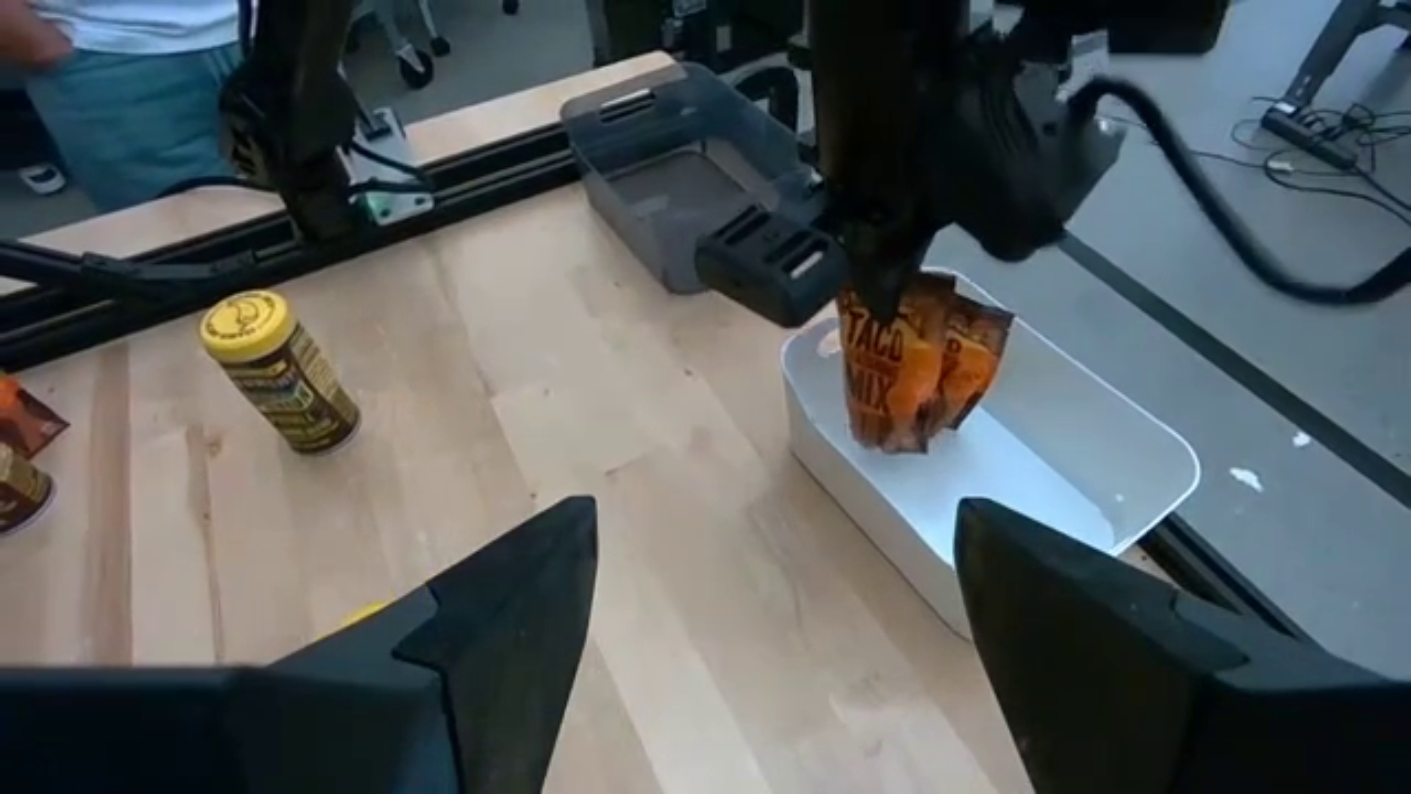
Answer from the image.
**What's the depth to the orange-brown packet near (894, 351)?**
Around 0.371 metres

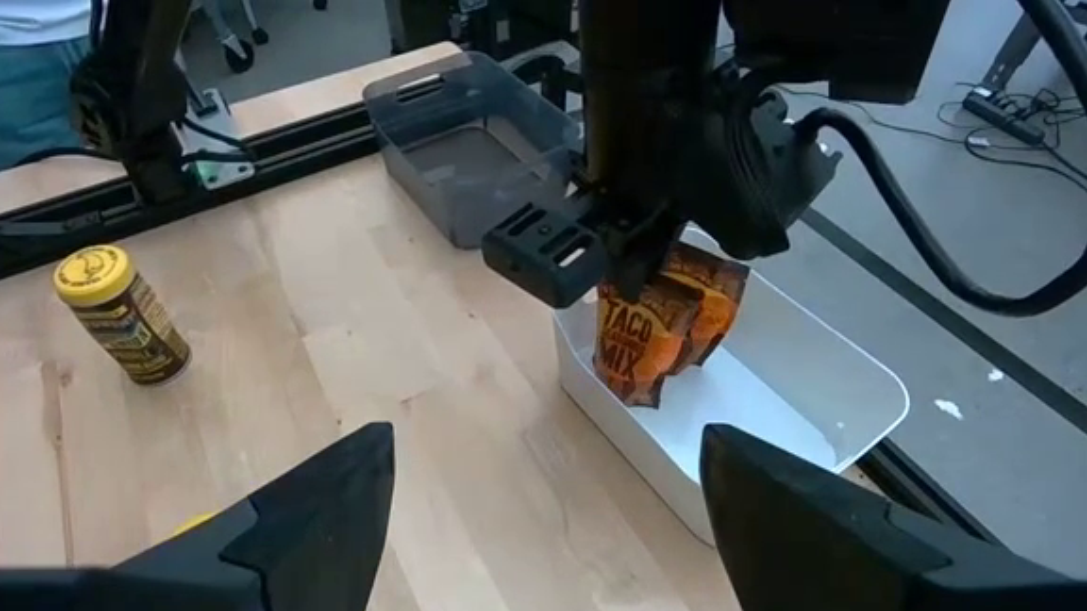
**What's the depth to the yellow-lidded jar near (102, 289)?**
Around 0.402 metres

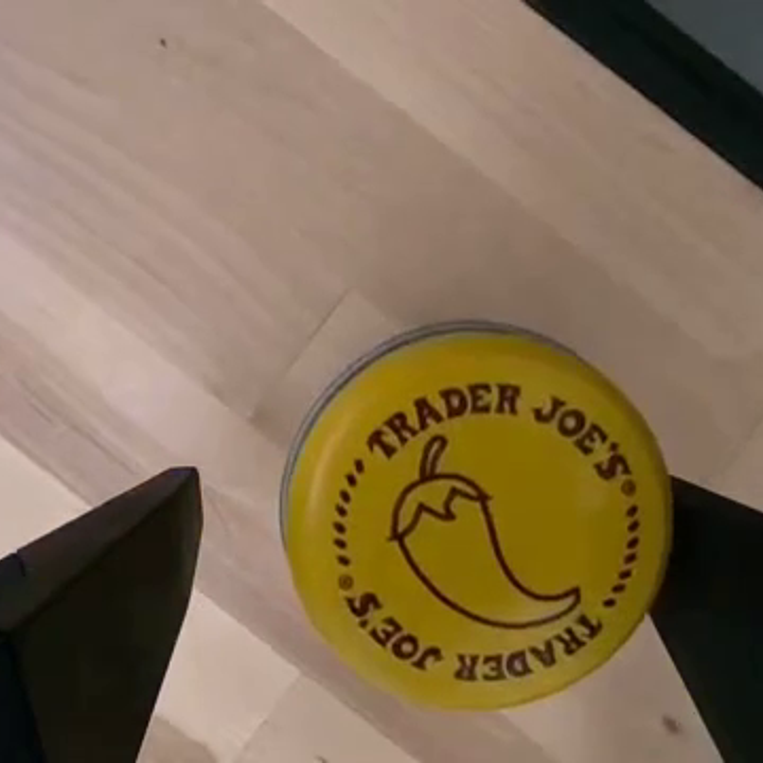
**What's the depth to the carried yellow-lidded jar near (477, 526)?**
Around 0.084 metres

